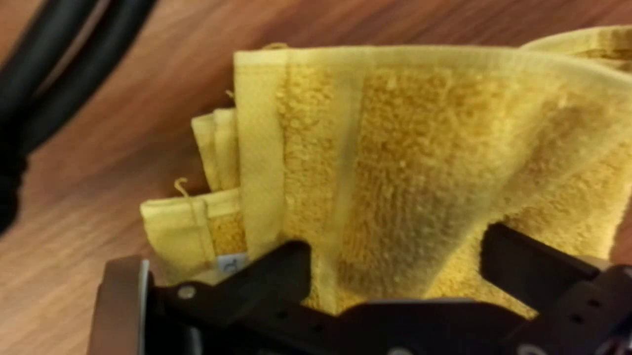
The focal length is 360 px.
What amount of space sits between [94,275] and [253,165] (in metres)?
0.09

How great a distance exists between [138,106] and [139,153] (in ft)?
0.06

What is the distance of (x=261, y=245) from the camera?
135mm

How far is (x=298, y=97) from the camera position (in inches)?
4.69

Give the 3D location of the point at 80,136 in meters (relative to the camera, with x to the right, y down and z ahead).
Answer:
(-0.087, -0.016, 0.132)

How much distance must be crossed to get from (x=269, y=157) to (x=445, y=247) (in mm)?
71

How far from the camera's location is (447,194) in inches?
4.79

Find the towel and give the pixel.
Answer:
[419,123]

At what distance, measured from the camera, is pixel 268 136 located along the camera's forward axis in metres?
0.12

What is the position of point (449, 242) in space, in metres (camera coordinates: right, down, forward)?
(0.047, 0.023, 0.129)

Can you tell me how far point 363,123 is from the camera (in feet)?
0.39

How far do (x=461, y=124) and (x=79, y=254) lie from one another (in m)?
0.15

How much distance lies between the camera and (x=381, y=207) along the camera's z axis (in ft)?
0.42

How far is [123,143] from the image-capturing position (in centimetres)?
13.6

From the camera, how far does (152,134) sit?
0.448ft
